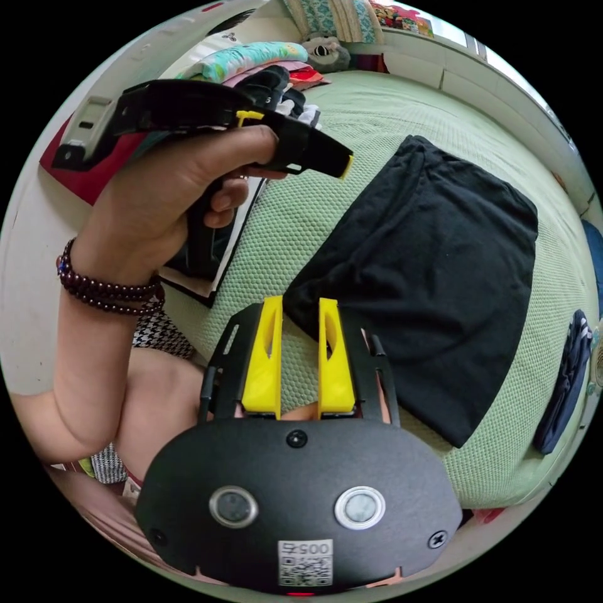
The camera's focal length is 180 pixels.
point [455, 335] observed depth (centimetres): 14.4
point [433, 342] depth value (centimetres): 15.2
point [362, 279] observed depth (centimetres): 17.8
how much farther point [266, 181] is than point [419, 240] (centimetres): 5.0
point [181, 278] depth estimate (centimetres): 20.3
